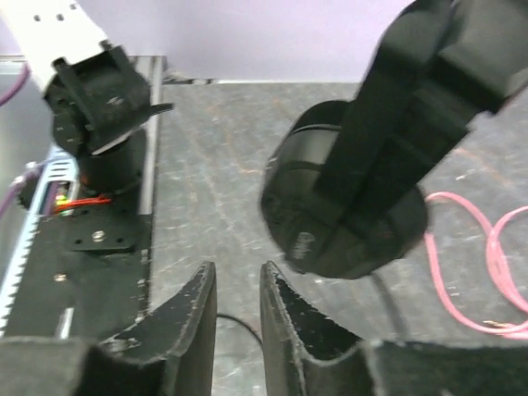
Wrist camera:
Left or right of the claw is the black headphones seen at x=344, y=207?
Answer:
right
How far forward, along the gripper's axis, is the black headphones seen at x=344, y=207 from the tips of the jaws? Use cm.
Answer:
1.2
